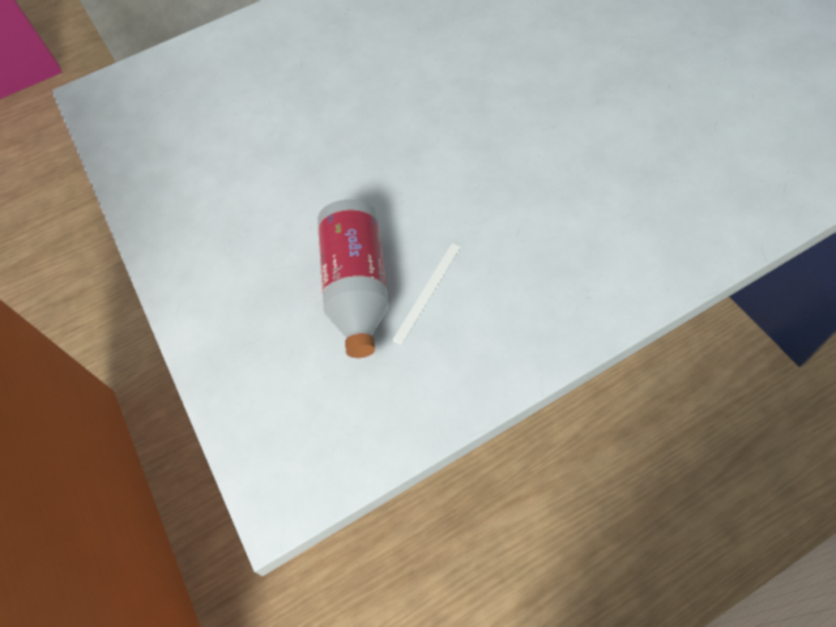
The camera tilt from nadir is 30°.
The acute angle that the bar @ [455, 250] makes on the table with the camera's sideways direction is 61°.
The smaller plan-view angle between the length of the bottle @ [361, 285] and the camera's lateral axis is 83°.
